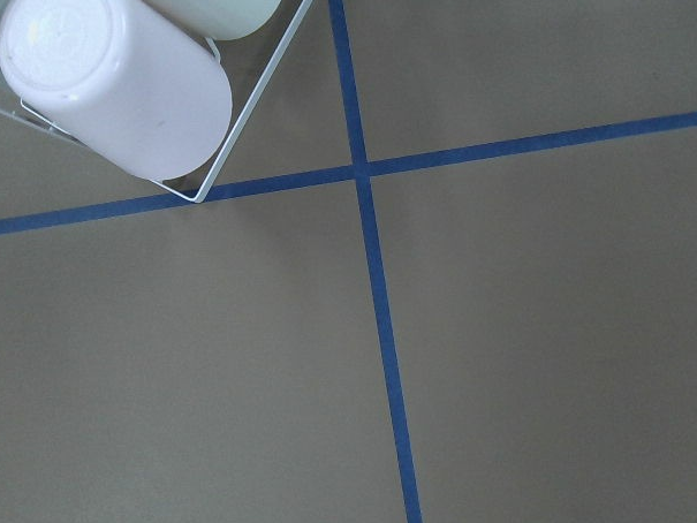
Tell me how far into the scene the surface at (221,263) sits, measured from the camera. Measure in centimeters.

36.2

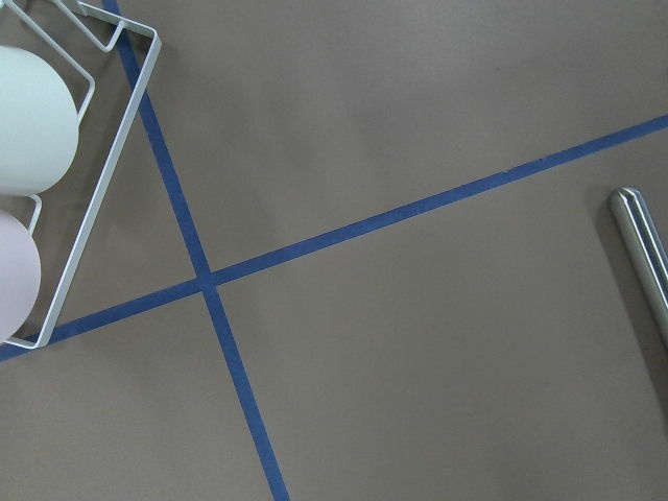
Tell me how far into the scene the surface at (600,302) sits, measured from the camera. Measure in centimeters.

36.7

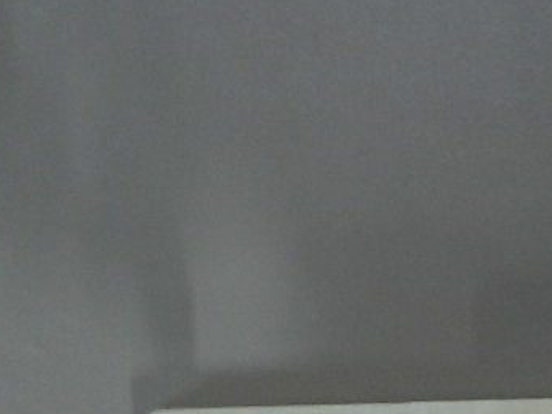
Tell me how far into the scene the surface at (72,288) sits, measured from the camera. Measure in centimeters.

20.5

